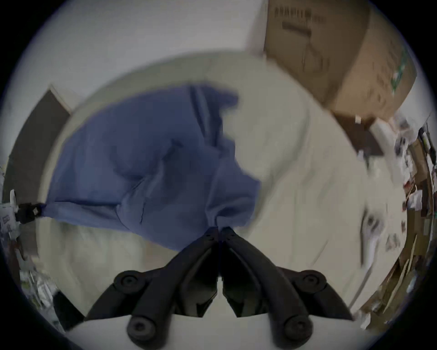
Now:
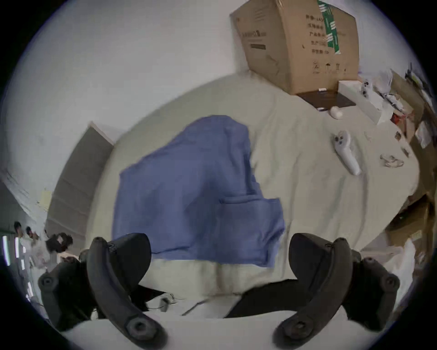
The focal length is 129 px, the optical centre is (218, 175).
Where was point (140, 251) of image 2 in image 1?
on the gripper
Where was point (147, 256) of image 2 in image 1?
on the gripper
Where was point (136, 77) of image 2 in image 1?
out of view
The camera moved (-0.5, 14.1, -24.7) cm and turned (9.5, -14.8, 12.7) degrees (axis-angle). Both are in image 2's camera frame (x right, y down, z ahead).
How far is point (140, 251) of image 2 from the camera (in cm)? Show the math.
Match in image 1: it moves with the camera, so can't triangulate
Estimated depth ~ 6.7 cm
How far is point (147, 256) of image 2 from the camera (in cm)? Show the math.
Match in image 1: it moves with the camera, so can't triangulate
Estimated depth ~ 7.4 cm
